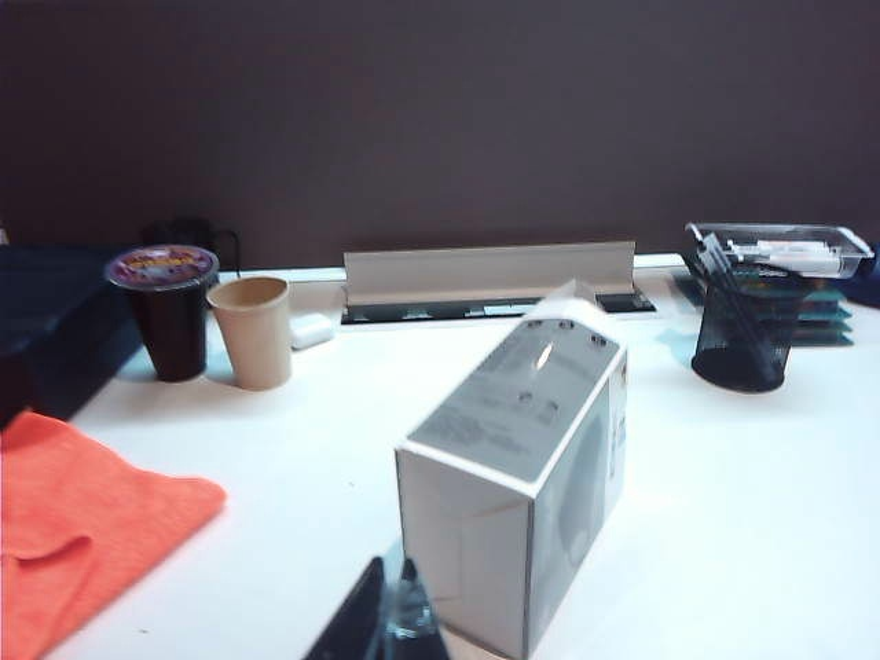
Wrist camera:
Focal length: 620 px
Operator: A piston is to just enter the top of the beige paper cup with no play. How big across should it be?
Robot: 63 mm
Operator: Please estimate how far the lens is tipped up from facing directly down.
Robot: 63°
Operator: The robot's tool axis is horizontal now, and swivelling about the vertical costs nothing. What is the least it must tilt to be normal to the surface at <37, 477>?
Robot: 80°
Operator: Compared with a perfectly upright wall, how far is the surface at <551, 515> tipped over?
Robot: 1°
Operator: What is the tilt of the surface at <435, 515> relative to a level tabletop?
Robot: 89°
